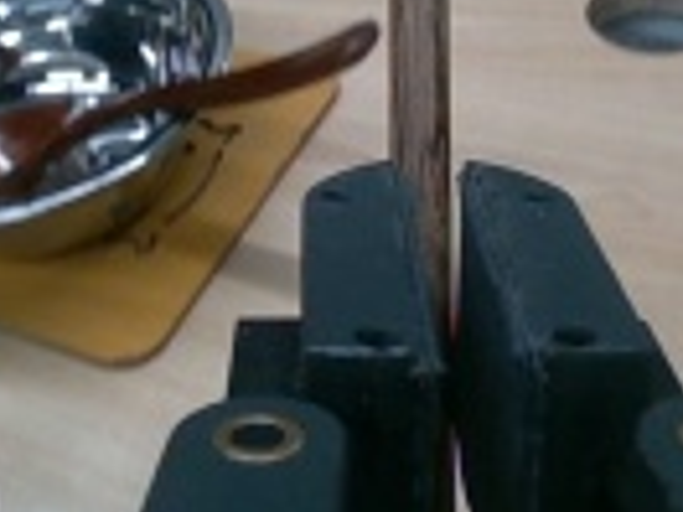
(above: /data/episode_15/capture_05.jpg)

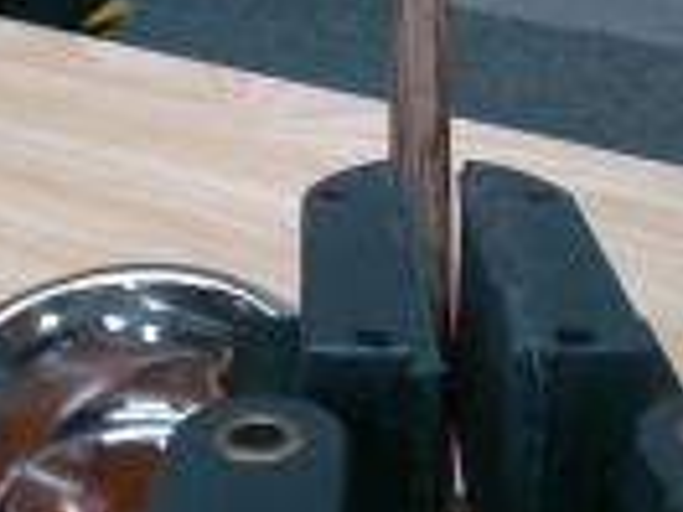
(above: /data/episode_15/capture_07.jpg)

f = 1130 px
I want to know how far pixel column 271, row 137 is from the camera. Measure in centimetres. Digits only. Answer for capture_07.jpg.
48.8
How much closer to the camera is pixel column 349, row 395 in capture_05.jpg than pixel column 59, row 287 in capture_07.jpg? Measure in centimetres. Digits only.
28.2
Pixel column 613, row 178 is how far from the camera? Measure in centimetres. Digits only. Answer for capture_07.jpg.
44.9
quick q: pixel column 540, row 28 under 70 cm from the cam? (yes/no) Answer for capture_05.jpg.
Yes
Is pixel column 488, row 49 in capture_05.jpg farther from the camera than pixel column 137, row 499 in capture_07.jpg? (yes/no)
Yes
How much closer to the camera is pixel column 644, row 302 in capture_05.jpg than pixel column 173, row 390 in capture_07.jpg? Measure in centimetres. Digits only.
4.7
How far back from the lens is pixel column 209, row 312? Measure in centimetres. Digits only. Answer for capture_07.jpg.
35.7
